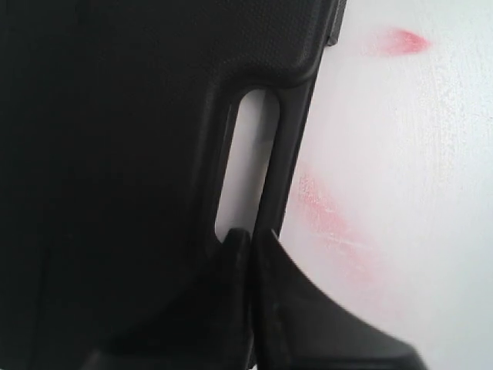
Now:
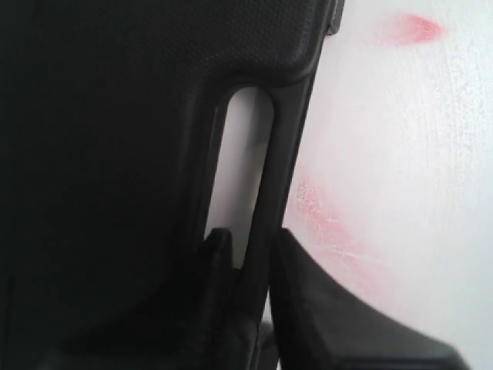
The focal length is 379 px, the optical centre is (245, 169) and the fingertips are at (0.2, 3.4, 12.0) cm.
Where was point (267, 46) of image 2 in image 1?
[275, 53]
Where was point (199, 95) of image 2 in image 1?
[217, 93]
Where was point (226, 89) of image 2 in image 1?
[239, 90]
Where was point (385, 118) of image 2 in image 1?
[378, 120]
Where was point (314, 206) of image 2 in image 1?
[314, 197]
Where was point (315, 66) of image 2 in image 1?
[316, 71]
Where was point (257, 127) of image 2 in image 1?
[265, 125]
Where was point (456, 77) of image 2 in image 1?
[440, 84]
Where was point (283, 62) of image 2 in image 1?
[289, 67]
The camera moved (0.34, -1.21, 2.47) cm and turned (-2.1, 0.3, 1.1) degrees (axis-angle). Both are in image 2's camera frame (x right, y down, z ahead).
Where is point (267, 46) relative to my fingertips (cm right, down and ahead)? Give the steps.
Match in image 1: (275, 53)
Lens distortion: small
Without the rotation = (275, 53) rotated by (2.1, -0.3, -1.1) degrees = (271, 37)
Parallax in y = 37 − 46 = -9 px, too small to triangulate
Estimated depth ≈ 14.4 cm
Right of the camera = (x − centre x) × depth ÷ focal length = (267 − 245) × 14.4 ÷ 379 = 0.8 cm
Down from the camera = (y − centre y) × depth ÷ focal length = (46 − 169) × 14.4 ÷ 379 = -4.7 cm
From the fingertips = (right, down, depth) − fingertips = (0.8, -4.7, 14.4) − (0.2, 3.4, 12.0) = (0.6, -8.1, 2.4) cm
Between the fingers? no
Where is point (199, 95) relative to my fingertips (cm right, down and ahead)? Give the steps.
Match in image 1: (217, 93)
Lens distortion: small
Without the rotation = (217, 93) rotated by (2.1, -0.3, -1.1) degrees = (213, 79)
Parallax in y = 79 − 95 = -16 px
Pixels from centre = 79 − 169 = -90 px
Depth = (focal length × move down − pixels from centre × move ahead) ÷ parallax = (379 × (-1.21) − (-90) × 2.47) ÷ (-16) = (-458.59 − (-222.3)) ÷ (-16) = -236.29 ÷ (-16) = 14.8 cm
Right of the camera = (x − centre x) × depth ÷ focal length = (199 − 245) × 14.8 ÷ 379 = -1.8 cm
Down from the camera = (y − centre y) × depth ÷ focal length = (95 − 169) × 14.8 ÷ 379 = -2.9 cm
From the fingertips = (right, down, depth) − fingertips = (-1.8, -2.9, 14.8) − (0.2, 3.4, 12.0) = (-2.0, -6.3, 2.8) cm
Between the fingers? no
